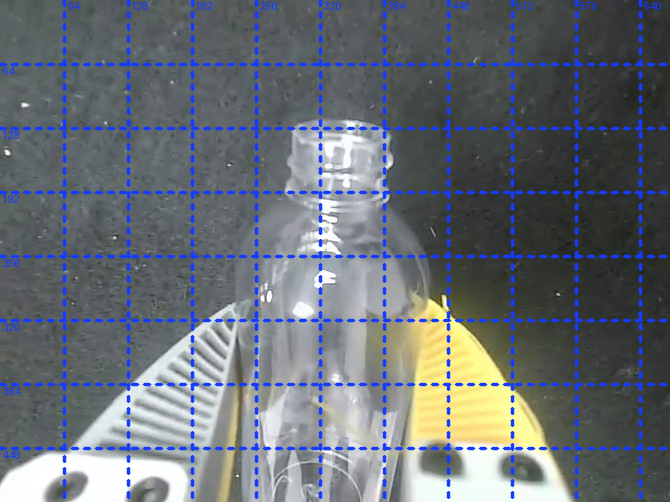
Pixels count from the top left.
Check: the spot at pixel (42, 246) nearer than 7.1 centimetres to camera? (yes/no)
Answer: no
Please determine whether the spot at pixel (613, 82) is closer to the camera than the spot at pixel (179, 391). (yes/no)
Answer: no
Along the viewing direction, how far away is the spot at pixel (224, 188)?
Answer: 14.2 centimetres
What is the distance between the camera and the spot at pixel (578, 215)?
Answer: 13.8 centimetres
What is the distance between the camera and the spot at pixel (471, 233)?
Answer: 14.2 centimetres
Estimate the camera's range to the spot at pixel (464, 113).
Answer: 13.0 centimetres
